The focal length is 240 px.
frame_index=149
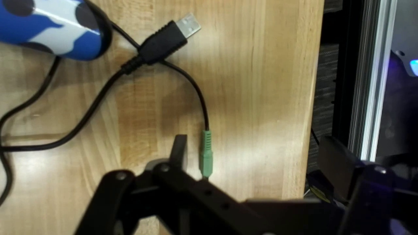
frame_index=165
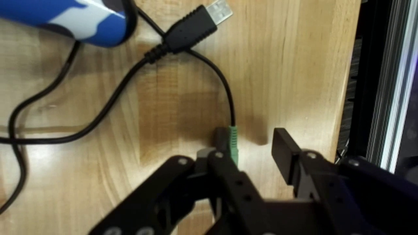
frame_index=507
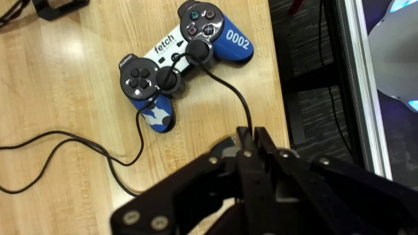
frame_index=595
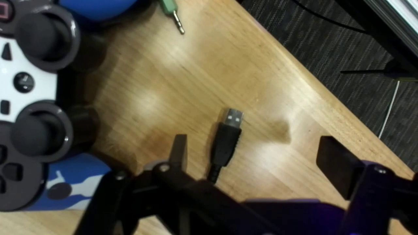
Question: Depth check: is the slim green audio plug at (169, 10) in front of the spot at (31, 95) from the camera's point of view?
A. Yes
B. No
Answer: B.

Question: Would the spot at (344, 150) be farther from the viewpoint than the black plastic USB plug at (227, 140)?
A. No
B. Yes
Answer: A.

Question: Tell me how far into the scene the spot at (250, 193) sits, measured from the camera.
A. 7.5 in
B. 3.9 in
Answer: A.

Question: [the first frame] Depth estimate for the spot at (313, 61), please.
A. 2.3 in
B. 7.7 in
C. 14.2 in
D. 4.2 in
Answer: B.

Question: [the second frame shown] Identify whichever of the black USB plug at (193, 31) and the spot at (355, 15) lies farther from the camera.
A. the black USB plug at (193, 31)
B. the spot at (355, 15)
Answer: B.

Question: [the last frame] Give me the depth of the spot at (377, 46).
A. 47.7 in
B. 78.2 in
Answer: A.

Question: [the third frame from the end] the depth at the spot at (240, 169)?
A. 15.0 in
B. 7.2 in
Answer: B.

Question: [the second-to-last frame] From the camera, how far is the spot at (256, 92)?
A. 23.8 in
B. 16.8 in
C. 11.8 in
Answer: C.

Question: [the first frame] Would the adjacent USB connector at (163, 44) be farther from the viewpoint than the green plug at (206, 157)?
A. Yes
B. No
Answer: B.

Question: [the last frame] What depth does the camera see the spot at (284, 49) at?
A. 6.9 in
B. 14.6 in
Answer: A.

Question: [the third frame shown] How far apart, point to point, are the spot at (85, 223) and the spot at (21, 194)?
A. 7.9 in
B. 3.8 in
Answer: B.

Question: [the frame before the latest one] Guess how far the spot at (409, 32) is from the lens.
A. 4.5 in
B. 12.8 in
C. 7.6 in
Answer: B.

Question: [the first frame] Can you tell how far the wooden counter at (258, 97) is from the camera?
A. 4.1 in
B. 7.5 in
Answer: B.

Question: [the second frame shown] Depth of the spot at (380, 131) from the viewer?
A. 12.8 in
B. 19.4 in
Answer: A.

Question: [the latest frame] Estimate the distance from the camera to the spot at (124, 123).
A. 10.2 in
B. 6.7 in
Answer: B.

